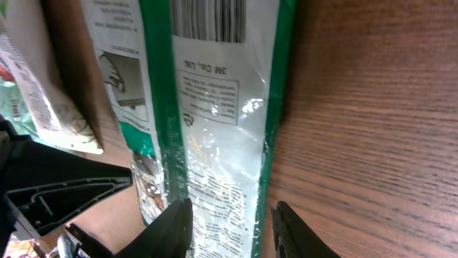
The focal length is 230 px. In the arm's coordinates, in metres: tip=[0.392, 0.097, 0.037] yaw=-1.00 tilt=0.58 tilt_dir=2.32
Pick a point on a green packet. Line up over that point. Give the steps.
Green packet: pixel (193, 54)
Going straight down, the gripper lands at: (266, 164)
Gap right in the image ≈ -0.036 m
Gap up in the image ≈ 0.054 m
Image right, in the arm's axes = (cos(yaw), sin(yaw)) = (cos(-1.00), sin(-1.00)) = (0.540, -0.841)
Image up, in the arm's axes = (-sin(yaw), cos(yaw)) = (0.841, 0.540)
Move = gap right · image right + gap up · image up = -0.036 · (0.540, -0.841) + 0.054 · (0.841, 0.540) = (0.026, 0.059) m
New position = tip + move = (0.392, 0.097) + (0.026, 0.059) = (0.418, 0.156) m
Length of the move = √(0.026² + 0.059²) = 0.064 m
Lined up to begin with (within 0.02 m)? 0.064 ≥ 0.02, so no
